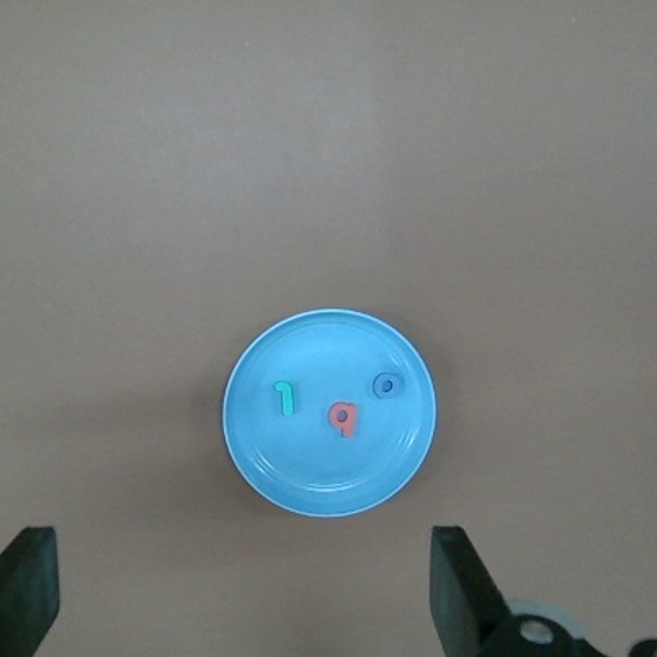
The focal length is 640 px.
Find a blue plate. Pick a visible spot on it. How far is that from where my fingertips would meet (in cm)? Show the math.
Where the fingertips would meet: at (246, 540), depth: about 16.4 cm
Blue plate: at (330, 404), depth: about 60.4 cm
Ahead = object depth - fingertip depth = 60.4 - 16.4 = 44.0 cm
Right of the fingertips: about 5.3 cm
Down from the fingertips: about 3.6 cm
Distance = sqrt(ahead^2 + right^2 + down^2) = sqrt(44.0^2 + 5.3^2 + 3.6^2) = 44.5 cm
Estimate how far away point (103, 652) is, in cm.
62.2
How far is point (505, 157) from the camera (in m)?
0.59
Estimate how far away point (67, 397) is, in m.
0.59
